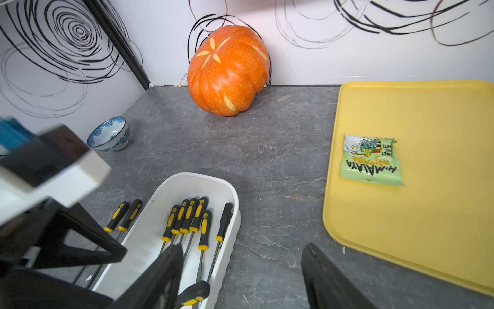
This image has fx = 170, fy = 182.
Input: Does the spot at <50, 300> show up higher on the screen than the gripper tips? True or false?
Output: False.
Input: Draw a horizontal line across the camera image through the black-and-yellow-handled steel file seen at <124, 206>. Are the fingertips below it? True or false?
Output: True.
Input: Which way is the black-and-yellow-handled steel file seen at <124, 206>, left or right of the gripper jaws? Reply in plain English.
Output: Left!
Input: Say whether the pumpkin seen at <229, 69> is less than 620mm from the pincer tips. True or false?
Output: True
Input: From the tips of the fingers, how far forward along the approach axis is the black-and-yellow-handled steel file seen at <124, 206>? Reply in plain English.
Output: 228mm.
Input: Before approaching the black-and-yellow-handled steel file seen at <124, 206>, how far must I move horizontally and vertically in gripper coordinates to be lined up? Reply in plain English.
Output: It's 263mm to the left and 180mm down in the gripper's frame.
